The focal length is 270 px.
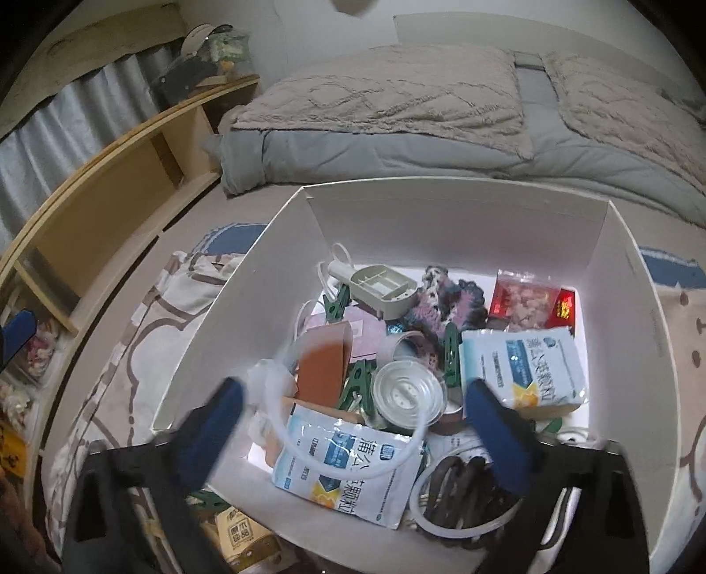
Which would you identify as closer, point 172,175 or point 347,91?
point 347,91

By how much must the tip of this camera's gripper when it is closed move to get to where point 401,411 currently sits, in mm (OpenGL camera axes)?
(30, -36, -42)

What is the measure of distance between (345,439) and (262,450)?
0.10m

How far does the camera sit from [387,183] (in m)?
0.23

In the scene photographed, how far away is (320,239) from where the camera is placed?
0.997ft

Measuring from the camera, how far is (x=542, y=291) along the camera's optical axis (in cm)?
19.3

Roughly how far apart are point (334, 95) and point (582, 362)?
0.65 meters

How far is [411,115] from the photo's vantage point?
45.0cm

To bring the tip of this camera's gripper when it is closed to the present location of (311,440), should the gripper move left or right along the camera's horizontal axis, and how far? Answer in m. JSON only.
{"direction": "left", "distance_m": 0.031}

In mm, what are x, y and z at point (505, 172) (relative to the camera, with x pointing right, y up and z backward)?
(294, 256, -432)

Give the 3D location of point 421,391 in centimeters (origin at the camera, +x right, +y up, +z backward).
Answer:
(4.6, -6.2, -18.1)

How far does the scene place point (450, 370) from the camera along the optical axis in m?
0.19

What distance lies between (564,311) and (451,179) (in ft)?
0.52

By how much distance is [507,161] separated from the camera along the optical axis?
41.1cm

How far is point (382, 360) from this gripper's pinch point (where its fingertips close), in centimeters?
7.9

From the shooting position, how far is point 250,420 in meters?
0.22

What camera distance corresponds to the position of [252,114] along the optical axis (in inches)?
20.13

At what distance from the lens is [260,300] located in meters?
0.23

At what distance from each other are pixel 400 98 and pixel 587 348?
0.56 m

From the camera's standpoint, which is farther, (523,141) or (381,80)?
(381,80)

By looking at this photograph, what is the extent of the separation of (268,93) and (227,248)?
459mm

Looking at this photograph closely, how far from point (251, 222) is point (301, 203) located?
11.59 inches

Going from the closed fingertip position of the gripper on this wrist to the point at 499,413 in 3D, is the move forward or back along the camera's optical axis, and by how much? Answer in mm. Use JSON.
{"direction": "back", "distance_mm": 53}

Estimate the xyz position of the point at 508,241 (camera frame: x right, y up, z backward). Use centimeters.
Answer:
(14.5, 5.8, -22.4)

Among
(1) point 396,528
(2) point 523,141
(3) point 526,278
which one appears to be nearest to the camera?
(1) point 396,528

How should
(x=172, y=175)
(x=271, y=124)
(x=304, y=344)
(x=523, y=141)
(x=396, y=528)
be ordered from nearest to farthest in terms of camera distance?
(x=396, y=528) → (x=304, y=344) → (x=523, y=141) → (x=271, y=124) → (x=172, y=175)

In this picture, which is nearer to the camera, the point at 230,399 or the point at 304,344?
the point at 230,399
